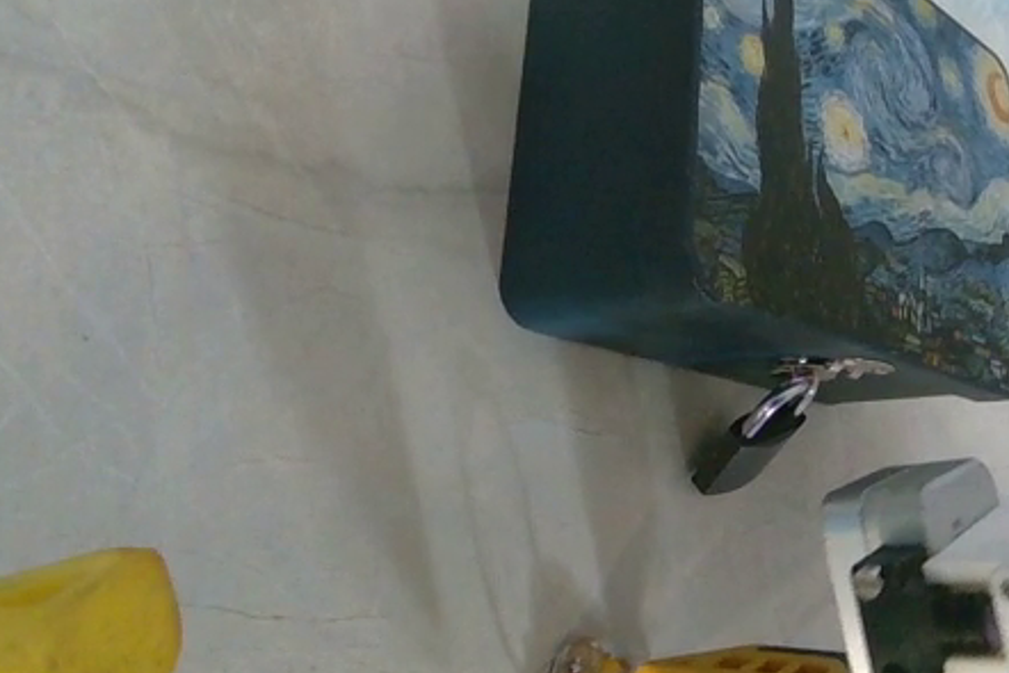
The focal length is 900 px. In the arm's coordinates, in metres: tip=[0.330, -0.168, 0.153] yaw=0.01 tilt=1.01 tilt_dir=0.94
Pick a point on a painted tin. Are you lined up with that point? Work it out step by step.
Painted tin: at (790, 119)
Going straight down, the gripper lands at: (157, 562)
Offset right in the picture ≈ 0.116 m
Offset up in the picture ≈ 0.108 m
Picture right, in the arm's axes = (cos(yaw), sin(yaw)) = (cos(0.01), sin(0.01)) = (1.000, 0.010)
Picture up, in the arm's axes = (-sin(yaw), cos(yaw)) = (-0.010, 1.000)
Move = offset right × picture right + offset up × picture up = 0.116 × (1.000, 0.010) + 0.108 × (-0.010, 1.000) = (0.115, 0.109) m
New position = tip + move = (0.330, -0.168) + (0.115, 0.109) = (0.445, -0.059) m
Distance to move = √(0.115² + 0.109²) = 0.158 m
Lined up (within 0.02 m)? 0.158 ≥ 0.02, so no
